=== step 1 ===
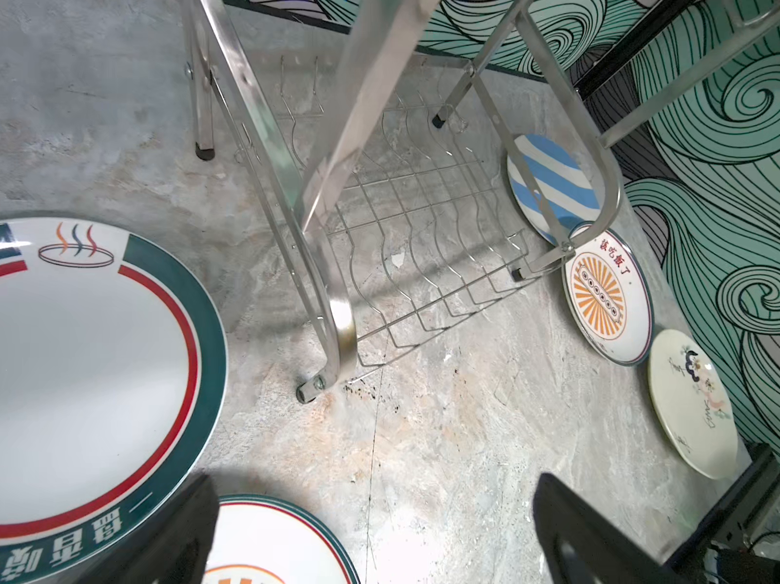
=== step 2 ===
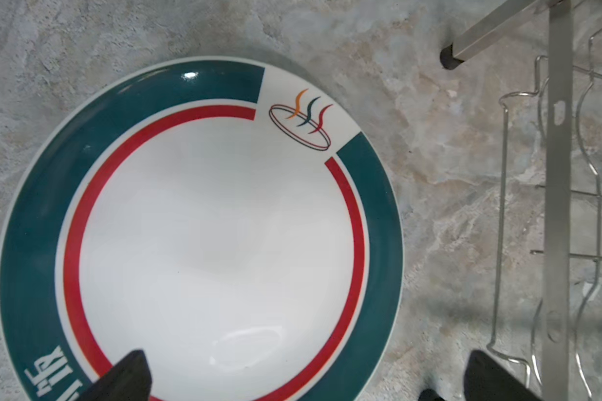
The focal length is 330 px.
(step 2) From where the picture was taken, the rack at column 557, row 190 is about 15.9 cm away.
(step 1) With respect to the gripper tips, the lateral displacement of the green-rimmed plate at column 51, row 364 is 21.0 cm to the left.
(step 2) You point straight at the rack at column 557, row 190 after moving 12.3 cm to the right and 1.1 cm up.
